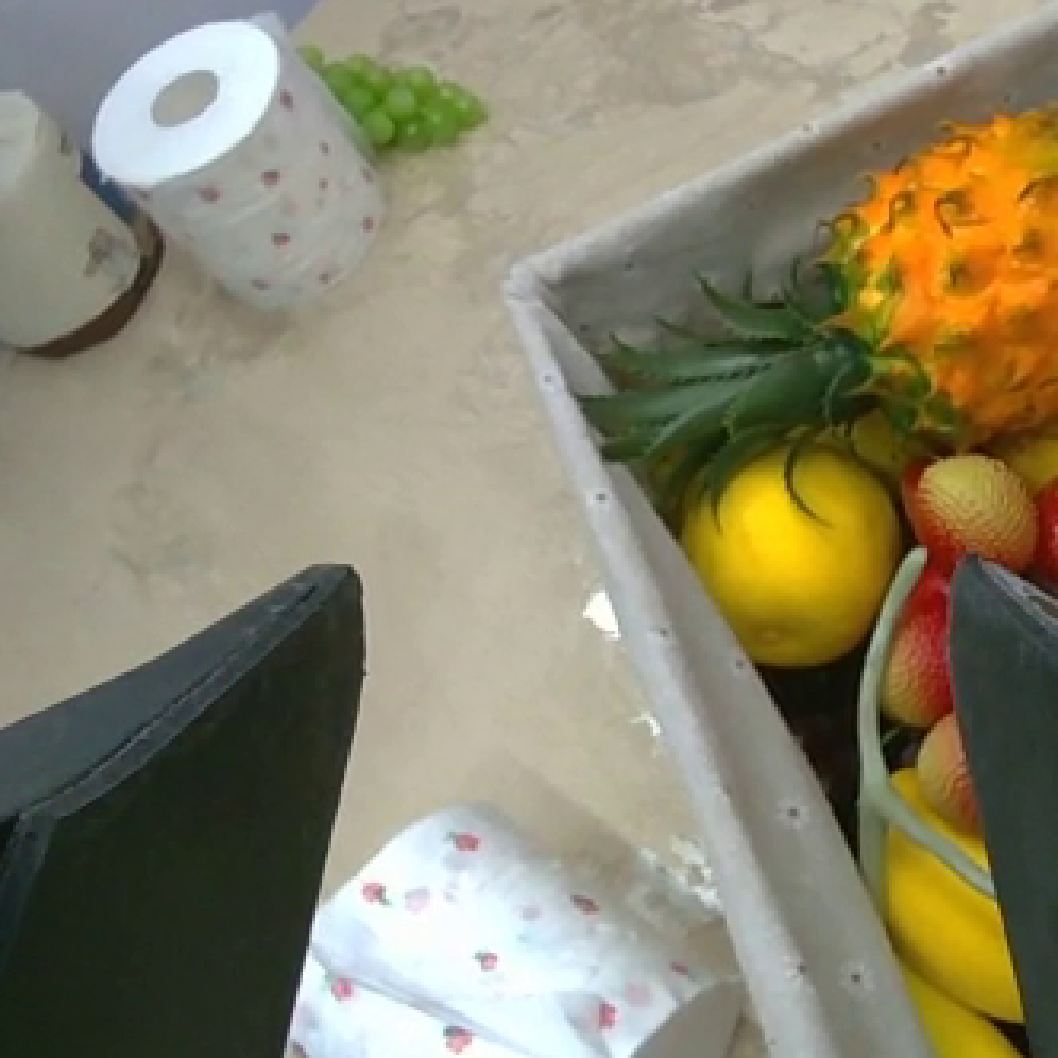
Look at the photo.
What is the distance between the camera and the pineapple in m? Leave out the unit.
0.355
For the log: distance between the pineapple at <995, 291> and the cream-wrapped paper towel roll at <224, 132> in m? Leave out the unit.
0.412
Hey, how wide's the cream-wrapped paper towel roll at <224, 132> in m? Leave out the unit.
0.151
